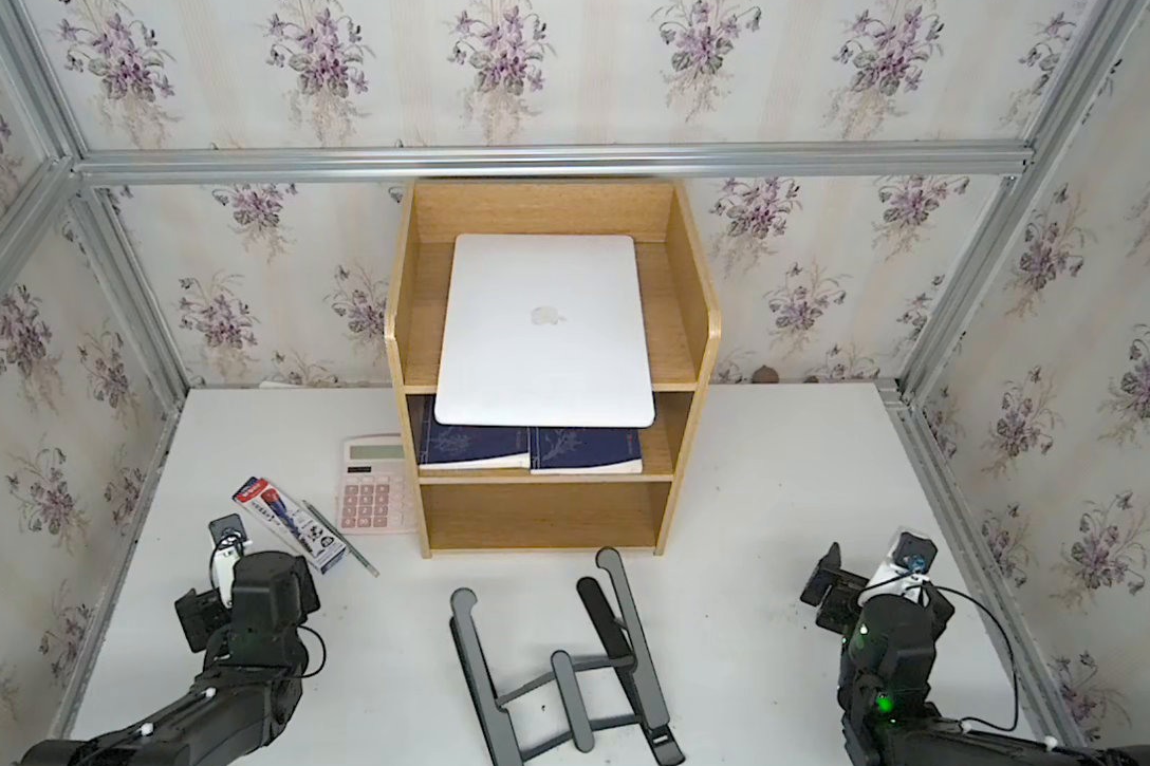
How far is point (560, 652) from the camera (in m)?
0.865
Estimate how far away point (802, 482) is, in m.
1.115
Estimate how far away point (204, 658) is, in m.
0.701
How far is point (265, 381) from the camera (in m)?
1.248
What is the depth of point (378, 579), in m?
1.016
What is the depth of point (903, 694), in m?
0.694
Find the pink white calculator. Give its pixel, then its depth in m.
(374, 485), 1.081 m
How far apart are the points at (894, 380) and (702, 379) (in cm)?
66.2
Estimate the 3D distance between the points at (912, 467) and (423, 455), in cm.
72.9
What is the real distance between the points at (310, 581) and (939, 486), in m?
0.904
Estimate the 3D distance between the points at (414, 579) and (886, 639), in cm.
57.3
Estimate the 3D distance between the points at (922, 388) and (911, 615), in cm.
68.2
